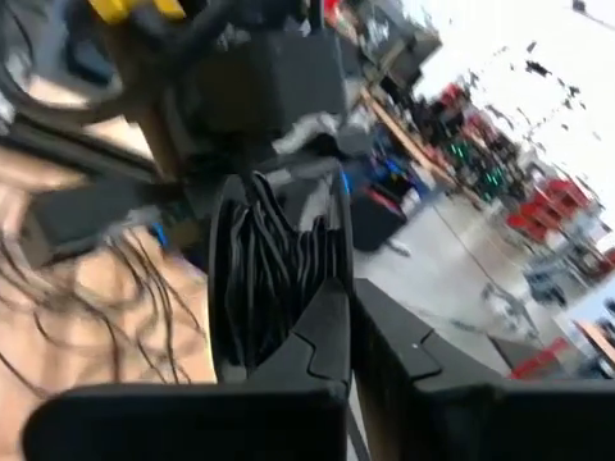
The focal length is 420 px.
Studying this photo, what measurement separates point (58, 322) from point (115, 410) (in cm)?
37.1

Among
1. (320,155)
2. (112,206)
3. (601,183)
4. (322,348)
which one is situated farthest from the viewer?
(601,183)

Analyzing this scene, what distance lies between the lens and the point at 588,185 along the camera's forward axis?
4.277 metres

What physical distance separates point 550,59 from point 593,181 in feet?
4.434

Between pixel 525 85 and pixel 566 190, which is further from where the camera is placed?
pixel 566 190

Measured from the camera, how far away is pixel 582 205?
4.268 metres

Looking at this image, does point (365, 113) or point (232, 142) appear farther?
point (365, 113)

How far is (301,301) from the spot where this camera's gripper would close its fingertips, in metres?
0.014

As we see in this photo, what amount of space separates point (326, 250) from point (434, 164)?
3089 mm

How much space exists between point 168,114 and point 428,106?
380.8 centimetres

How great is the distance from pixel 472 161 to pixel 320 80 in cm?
375.9

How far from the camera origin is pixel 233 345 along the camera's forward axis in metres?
0.119

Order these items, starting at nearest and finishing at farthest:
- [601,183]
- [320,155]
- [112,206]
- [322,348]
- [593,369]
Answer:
[322,348], [112,206], [320,155], [593,369], [601,183]

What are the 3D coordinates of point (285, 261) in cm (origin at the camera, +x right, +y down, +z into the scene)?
(-0.7, 0.9, 12.1)

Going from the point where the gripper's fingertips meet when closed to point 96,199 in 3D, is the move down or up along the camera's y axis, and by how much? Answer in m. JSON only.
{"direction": "up", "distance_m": 0.029}

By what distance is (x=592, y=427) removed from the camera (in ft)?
0.111

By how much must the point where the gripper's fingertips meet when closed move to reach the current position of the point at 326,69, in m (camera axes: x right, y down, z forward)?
(-0.002, -0.083, 0.058)

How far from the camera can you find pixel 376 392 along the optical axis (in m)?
0.074

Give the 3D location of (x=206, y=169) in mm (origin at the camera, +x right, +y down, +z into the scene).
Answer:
(-47, -28, 191)

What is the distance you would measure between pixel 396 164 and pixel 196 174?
316.4 centimetres

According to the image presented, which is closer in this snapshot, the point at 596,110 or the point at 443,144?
the point at 443,144

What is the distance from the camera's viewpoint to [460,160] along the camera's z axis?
3559mm

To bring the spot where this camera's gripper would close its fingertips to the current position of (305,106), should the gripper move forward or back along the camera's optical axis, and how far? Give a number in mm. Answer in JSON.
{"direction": "forward", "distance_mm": 53}

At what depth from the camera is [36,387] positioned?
298mm

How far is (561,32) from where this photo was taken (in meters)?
3.803

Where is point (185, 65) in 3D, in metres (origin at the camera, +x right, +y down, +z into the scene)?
(-0.054, -0.073, 0.180)

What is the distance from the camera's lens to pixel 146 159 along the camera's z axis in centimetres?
55.8
